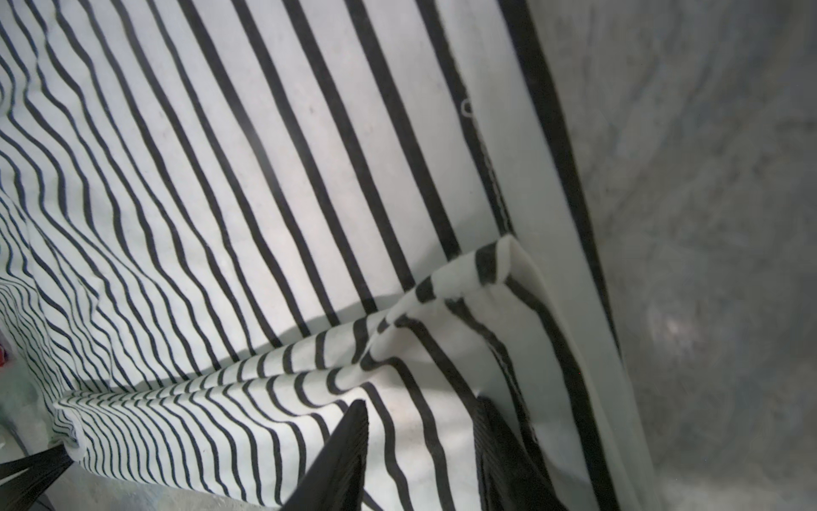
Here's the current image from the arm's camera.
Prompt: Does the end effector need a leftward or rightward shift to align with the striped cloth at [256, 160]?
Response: left

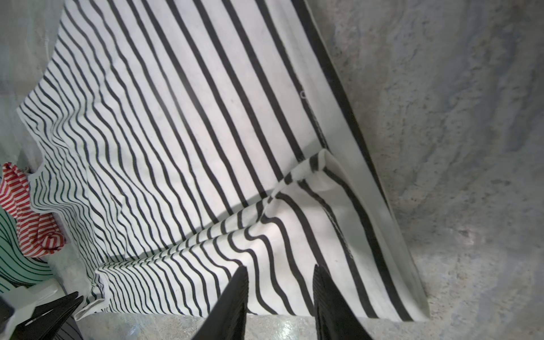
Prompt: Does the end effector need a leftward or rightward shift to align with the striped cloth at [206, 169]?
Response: left

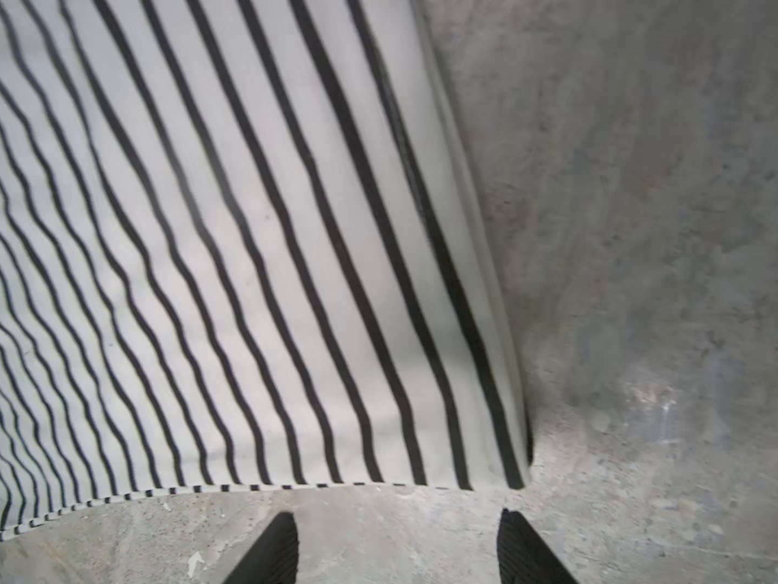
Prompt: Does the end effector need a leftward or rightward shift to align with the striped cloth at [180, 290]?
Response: left

